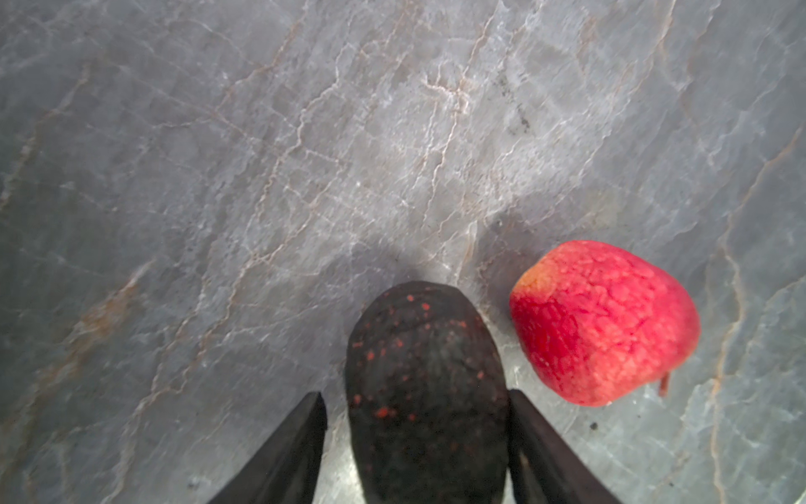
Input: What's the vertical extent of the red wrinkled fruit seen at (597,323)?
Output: 0.053 m
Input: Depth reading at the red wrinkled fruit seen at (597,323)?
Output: 0.081 m
